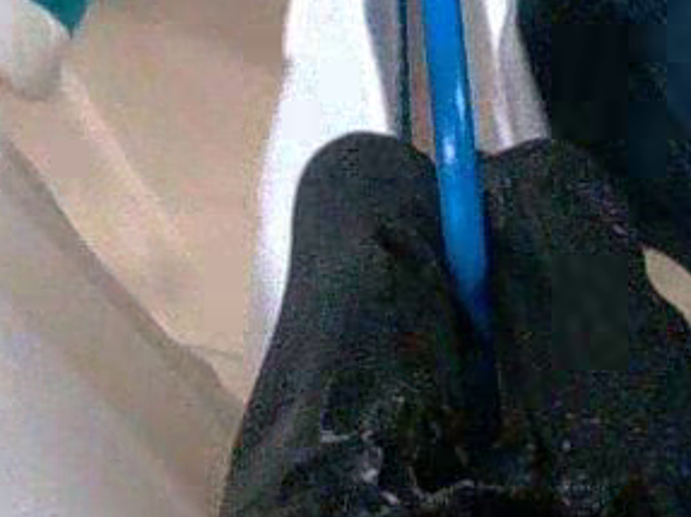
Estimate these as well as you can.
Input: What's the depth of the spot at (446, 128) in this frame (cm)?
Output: About 8.4 cm
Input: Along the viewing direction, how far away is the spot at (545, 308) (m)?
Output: About 0.069 m
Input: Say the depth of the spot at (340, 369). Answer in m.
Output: About 0.065 m
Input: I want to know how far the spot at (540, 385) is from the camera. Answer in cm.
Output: About 6.4 cm
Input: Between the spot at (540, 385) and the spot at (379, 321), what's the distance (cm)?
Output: About 1.2 cm
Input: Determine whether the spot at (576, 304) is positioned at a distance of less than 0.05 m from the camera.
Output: No
